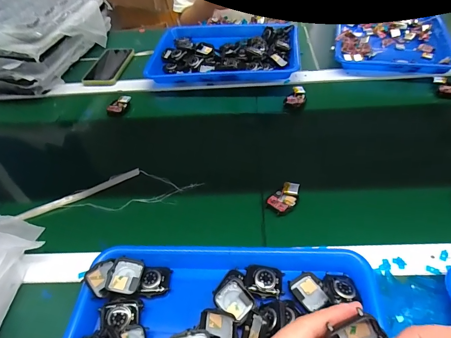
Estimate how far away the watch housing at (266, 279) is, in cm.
36.7
